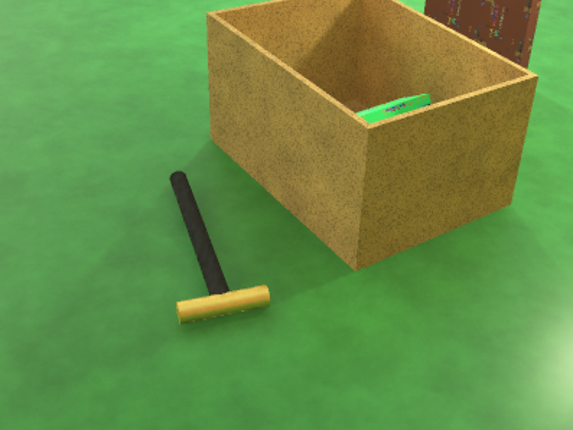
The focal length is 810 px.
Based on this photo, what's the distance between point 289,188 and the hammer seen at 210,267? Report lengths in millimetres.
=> 191 millimeters
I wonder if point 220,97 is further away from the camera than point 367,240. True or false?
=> True
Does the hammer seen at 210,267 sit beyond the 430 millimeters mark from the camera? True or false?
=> True
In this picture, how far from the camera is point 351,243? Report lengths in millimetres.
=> 1068 millimeters
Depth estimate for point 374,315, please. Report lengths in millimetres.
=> 1014 millimeters
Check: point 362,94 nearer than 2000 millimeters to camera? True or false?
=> True
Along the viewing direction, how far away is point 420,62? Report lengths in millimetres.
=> 1281 millimeters
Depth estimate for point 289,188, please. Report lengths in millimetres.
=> 1169 millimeters
